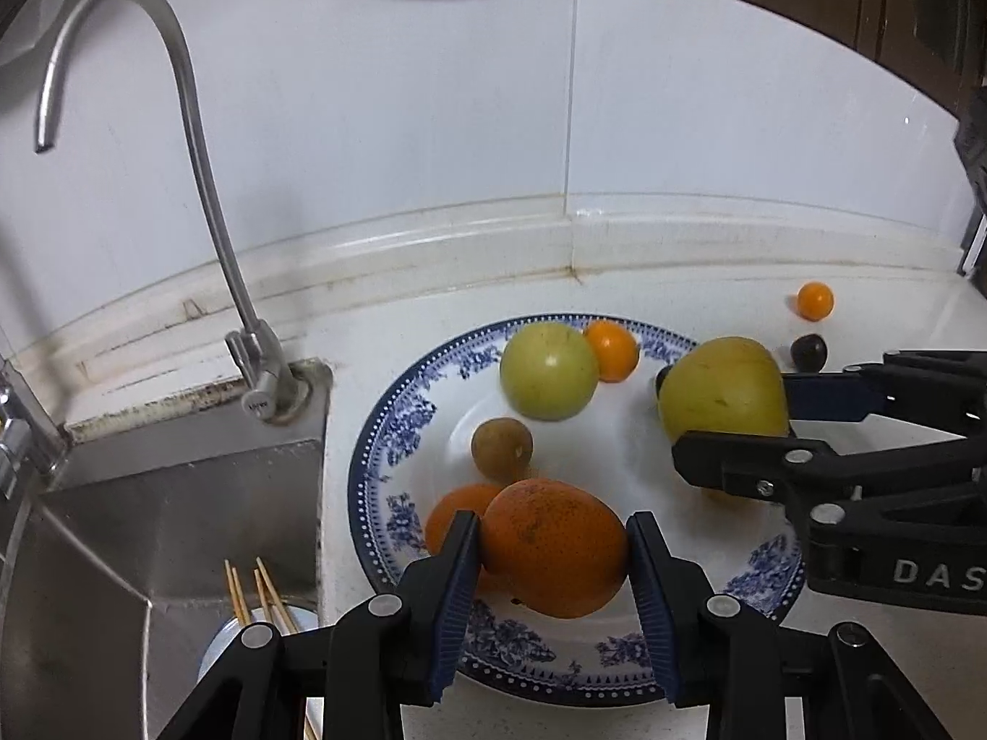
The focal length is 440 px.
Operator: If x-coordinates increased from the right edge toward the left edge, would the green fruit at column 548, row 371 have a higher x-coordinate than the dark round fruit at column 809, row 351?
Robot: yes
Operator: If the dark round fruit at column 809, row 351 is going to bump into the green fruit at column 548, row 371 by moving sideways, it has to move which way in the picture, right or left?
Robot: left
